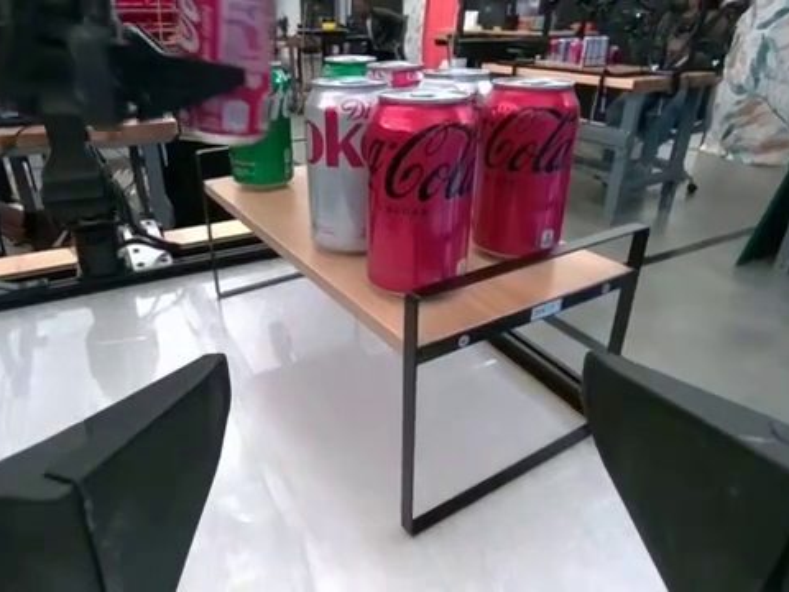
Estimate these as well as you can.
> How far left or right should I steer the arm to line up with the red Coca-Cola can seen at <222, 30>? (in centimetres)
9.8 centimetres left
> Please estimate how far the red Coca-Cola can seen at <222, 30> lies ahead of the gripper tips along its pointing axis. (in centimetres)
28.2 centimetres
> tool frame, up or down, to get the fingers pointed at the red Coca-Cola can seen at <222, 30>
up
